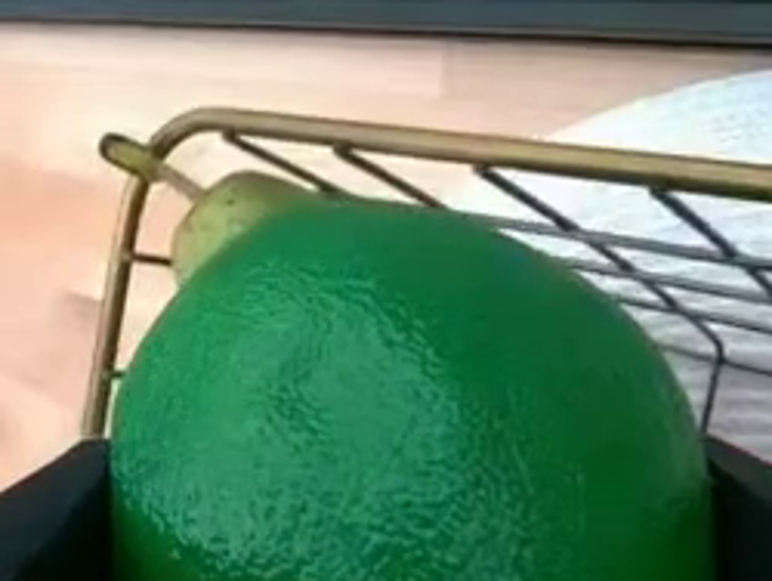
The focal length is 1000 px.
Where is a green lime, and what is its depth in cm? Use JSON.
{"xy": [402, 530], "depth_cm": 7.8}
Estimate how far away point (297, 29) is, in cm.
34.7
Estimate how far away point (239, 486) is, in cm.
8.2
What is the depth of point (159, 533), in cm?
8.6
